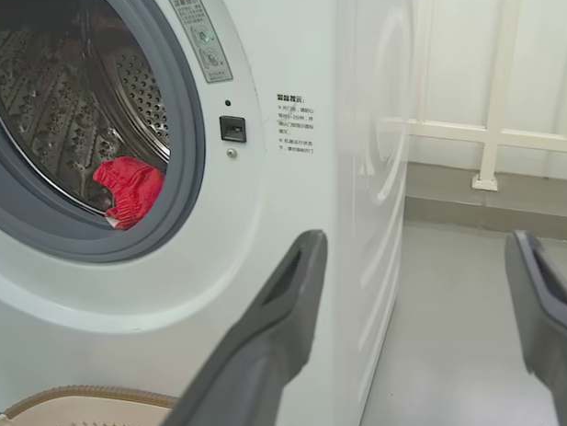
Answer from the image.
- Please report the distance between the lens and the point at column 504, row 43. Tell me briefly.
- Looks like 953 millimetres.
- Give me the depth of the point at column 437, row 127. Tell me briefly.
- Maybe 1103 millimetres.
- I'm wondering how far the point at column 486, row 5 is from the point at column 124, row 116. Answer in a sentence.
- That's roughly 837 millimetres.
- Give me the depth of the point at column 487, row 334. Tell me briefly.
- About 770 millimetres from the camera.
- Need depth of the point at column 486, row 5 from the camera. Tell me briefly.
- Approximately 978 millimetres.
- Taking 550 millimetres as the threshold, is the point at column 515, row 101 beyond it from the camera?
- Yes
